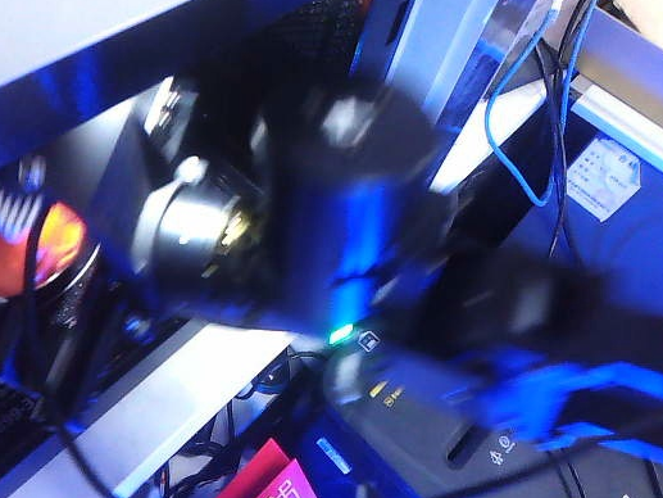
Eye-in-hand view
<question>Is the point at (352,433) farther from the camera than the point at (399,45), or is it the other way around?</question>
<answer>The point at (352,433).</answer>
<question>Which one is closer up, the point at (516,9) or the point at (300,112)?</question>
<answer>The point at (300,112).</answer>
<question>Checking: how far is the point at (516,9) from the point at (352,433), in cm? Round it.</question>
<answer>46 centimeters.</answer>
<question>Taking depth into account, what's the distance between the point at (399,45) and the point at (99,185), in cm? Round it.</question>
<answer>17 centimeters.</answer>
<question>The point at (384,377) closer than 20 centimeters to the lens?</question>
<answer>No.</answer>
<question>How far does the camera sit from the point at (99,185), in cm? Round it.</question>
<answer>20 centimeters.</answer>
